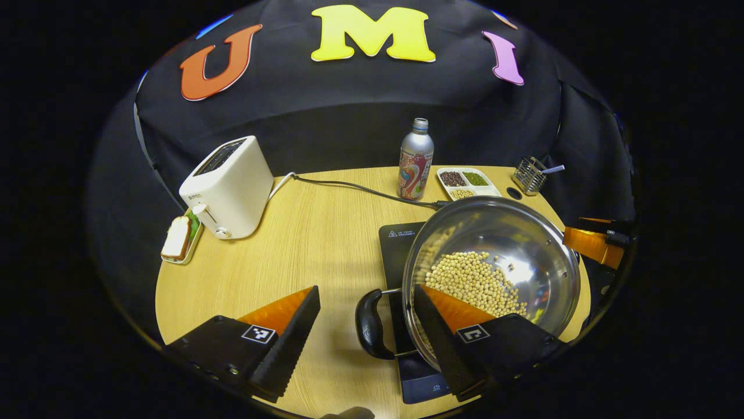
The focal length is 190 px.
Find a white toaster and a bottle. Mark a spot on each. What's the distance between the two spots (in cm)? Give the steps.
White toaster: at (225, 188), depth ≈ 22.8 cm
Bottle: at (417, 147), depth ≈ 32.0 cm
Offset across the image ≈ 33.0 cm
Depth offset = 32.0 − 22.8 = 9.2 cm
Total distance = √(offset across the image² + depth offset²) = √(33.0² + 9.2²) = 34.3 cm
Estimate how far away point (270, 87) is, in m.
0.336
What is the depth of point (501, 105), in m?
0.430
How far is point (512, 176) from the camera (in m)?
0.510
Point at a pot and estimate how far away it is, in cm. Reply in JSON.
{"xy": [489, 224], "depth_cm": 22.9}
